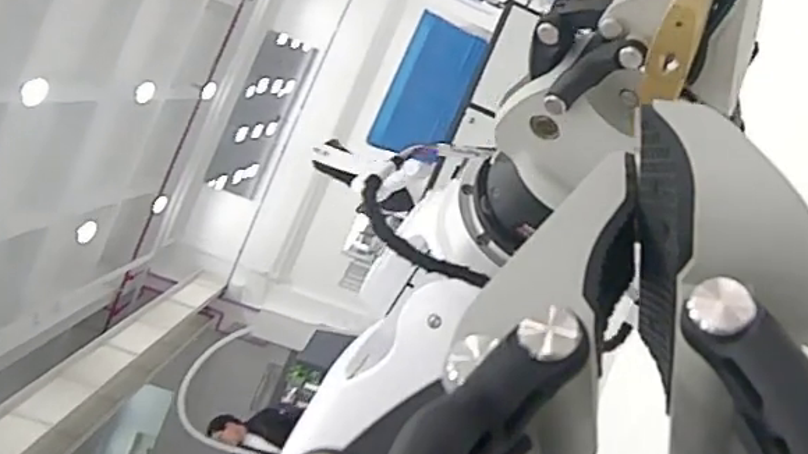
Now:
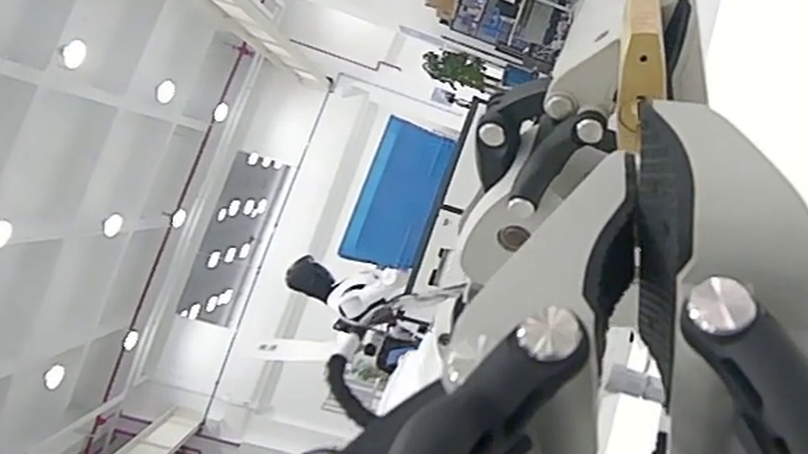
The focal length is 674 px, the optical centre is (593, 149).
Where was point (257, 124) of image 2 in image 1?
[287, 4]
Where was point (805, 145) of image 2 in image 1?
out of view
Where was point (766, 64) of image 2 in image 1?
out of view
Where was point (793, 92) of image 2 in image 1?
out of view
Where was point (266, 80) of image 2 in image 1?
out of view
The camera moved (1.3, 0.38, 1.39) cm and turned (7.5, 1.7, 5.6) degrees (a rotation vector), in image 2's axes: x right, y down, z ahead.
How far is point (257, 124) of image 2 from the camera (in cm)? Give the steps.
Same point in image 1: (287, 4)
Lens distortion: small
Corrected for the turn = (287, 4) rotated by (-7.5, -1.7, -5.6) degrees = (259, 124)
Shift in x = 259 - 257 = 2 px, too small to triangulate
Depth ≈ 598.2 cm
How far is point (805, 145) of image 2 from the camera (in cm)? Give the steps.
Same point in image 1: out of view, so can't triangulate
Depth ≈ 41.7 cm
